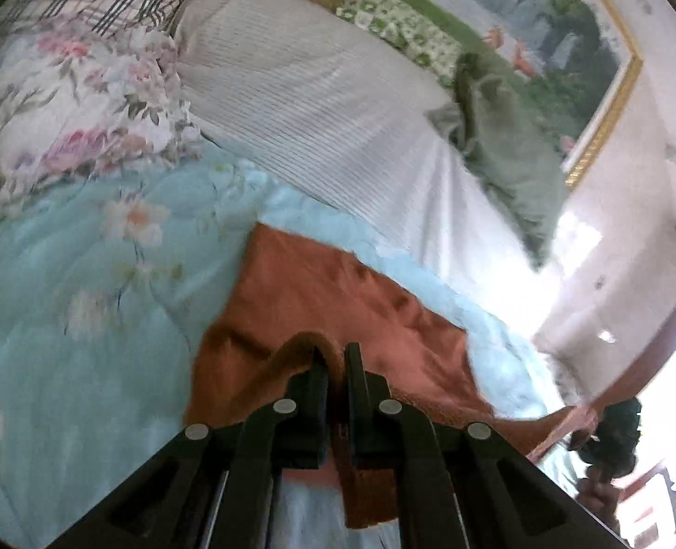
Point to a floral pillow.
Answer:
(81,102)

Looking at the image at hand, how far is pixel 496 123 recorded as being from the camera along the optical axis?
1.699ft

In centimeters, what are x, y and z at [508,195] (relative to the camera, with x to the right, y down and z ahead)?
(43.2, -20.1, 62.0)

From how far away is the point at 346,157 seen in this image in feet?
1.75

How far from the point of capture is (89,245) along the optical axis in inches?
8.46

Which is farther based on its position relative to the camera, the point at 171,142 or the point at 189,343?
the point at 171,142

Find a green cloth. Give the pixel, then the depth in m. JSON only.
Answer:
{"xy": [505, 149], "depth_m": 0.541}

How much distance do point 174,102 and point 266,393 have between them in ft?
1.73

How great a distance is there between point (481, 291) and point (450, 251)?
19.6 cm

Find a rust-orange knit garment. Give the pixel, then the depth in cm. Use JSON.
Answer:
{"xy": [323, 299], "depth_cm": 39.7}

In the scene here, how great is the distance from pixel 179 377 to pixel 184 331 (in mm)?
48

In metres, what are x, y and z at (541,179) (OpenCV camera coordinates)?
(0.542, -0.253, 0.598)

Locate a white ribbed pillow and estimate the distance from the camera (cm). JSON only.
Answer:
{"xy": [305, 84], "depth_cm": 43.8}

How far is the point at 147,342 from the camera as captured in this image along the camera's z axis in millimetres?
205

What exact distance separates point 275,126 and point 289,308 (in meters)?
0.36

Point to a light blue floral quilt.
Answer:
(85, 264)

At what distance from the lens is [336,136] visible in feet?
1.65

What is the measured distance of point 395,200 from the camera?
59.2cm

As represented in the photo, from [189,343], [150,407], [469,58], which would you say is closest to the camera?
[150,407]

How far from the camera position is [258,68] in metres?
0.41

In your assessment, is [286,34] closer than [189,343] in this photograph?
No

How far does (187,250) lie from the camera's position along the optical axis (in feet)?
1.01
